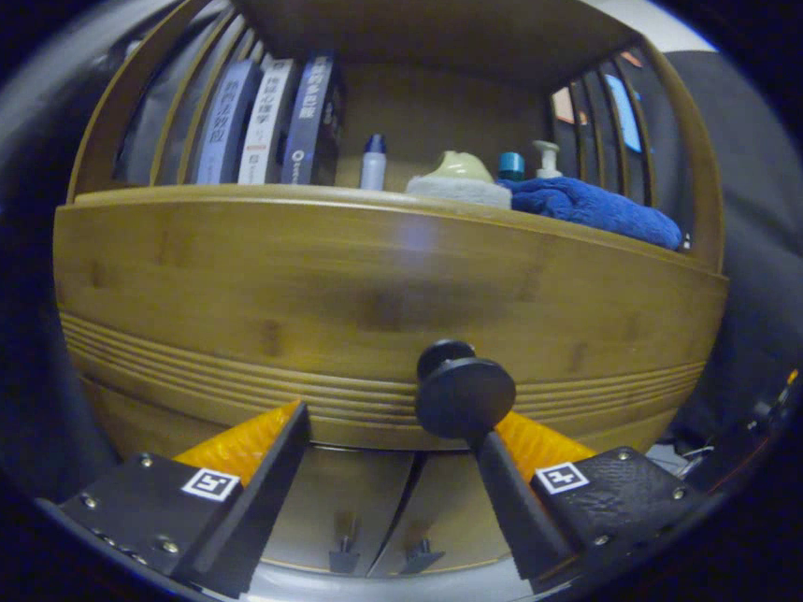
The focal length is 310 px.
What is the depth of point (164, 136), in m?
0.21
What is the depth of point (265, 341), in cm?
13.7
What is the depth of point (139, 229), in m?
0.12
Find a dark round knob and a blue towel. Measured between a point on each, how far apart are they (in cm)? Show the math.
Dark round knob: at (451, 349), depth: about 13.0 cm
Blue towel: at (567, 199), depth: about 18.9 cm
Gap in the image plane: about 15.2 cm
Depth gap = 18.9 - 13.0 = 5.9 cm
Total distance = sqrt(gap in the image plane^2 + depth gap^2) = sqrt(15.2^2 + 5.9^2) = 16.3 cm
